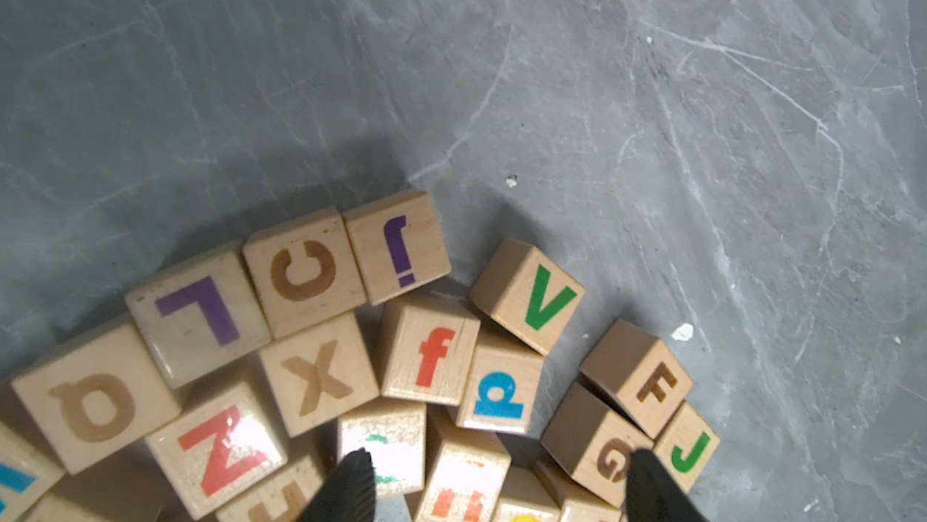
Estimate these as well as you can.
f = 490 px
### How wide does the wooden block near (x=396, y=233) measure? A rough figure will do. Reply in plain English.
The physical width of the wooden block near (x=396, y=233) comes out to 29 mm.

